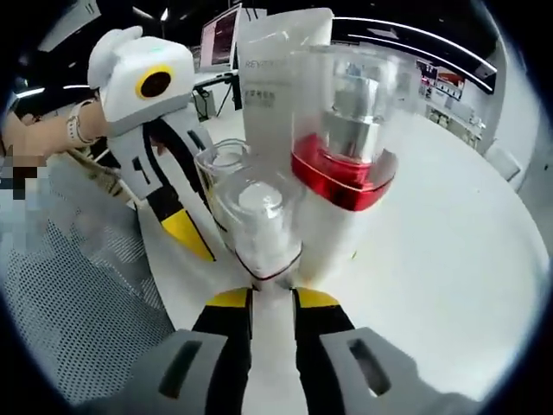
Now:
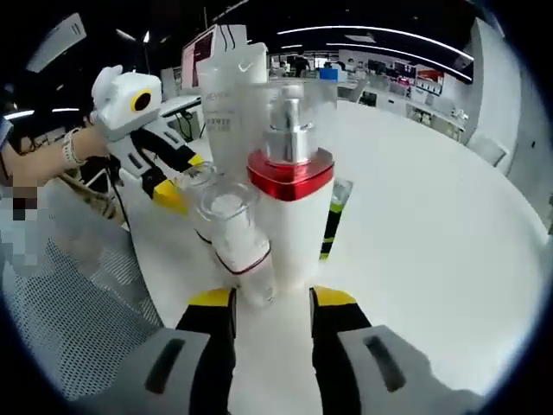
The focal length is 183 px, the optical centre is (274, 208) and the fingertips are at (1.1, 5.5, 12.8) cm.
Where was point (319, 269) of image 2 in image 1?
[341, 273]
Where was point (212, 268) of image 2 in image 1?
[227, 262]
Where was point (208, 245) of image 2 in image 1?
[225, 233]
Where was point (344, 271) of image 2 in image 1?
[361, 277]
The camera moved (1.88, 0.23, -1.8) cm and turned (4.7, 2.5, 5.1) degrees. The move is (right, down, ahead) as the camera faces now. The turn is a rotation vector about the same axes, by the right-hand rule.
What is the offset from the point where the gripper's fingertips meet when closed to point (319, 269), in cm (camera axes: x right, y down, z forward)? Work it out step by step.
Match in image 1: (341, 273)
Lens distortion: too large to triangulate
Depth ≈ 17.4 cm
Right of the camera ≈ 4.5 cm
Down from the camera ≈ 6.2 cm
Offset = (right, down, depth) − fingertips = (4.5, 6.2, 17.4) − (1.1, 5.5, 12.8) = (3.4, 0.7, 4.6) cm
Would the fingertips close on that exact spot? no
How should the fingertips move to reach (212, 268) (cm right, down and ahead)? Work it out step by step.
Match in image 1: (227, 262)
Lens distortion: too large to triangulate
Depth ≈ 18.1 cm
Right of the camera ≈ -6.7 cm
Down from the camera ≈ 6.5 cm
Offset = (right, down, depth) − fingertips = (-6.7, 6.5, 18.1) − (1.1, 5.5, 12.8) = (-7.8, 1.0, 5.3) cm
Would the fingertips close on that exact spot? no
